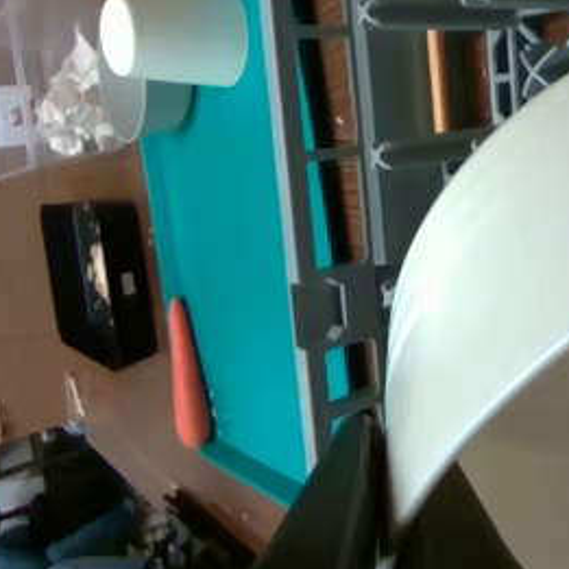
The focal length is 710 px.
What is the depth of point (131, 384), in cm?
84.6
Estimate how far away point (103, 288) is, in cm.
77.7
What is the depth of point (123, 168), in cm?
78.1
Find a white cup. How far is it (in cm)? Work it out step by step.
Pixel: (177, 25)
Edge pixels: (101, 35), (247, 35)
Span in pixels = 247 - 101 = 146 px
Physical span ≈ 10.0 cm
Depth = focal length * physical span / span in pixels = 710 * 10.0 / 146 = 48.6 cm
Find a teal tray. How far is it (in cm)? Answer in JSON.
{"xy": [210, 162], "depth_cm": 59.0}
